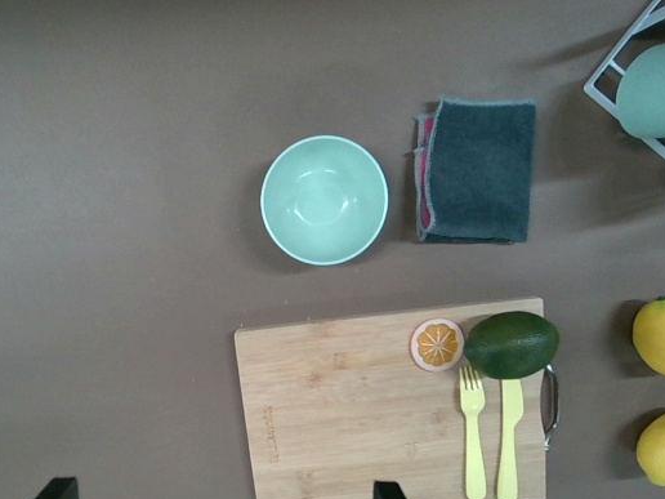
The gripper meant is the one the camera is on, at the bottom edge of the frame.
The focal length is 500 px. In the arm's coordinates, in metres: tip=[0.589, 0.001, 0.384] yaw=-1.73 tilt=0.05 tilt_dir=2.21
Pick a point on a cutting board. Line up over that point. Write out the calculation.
Cutting board: at (342, 411)
Spot straight below the gripper: (263, 311)
Offset right in the picture ~ 0.085 m
Offset up in the picture ~ -0.112 m
Picture right, in the arm's axes = (cos(yaw), sin(yaw)) = (cos(-1.73), sin(-1.73)) = (-0.159, -0.987)
Picture up, in the arm's axes = (-sin(yaw), cos(yaw)) = (0.987, -0.159)
Move = offset right * picture right + offset up * picture up = 0.085 * (-0.159, -0.987) + (-0.112) * (0.987, -0.159) = (-0.124, -0.066) m
Target = tip + move = (0.589, 0.001) + (-0.124, -0.066) = (0.465, -0.065) m
Distance to move = sqrt((-0.124)**2 + (-0.066)**2) = 0.140 m
Lined up before the move (within 0.02 m)? 0.140 >= 0.02, so no
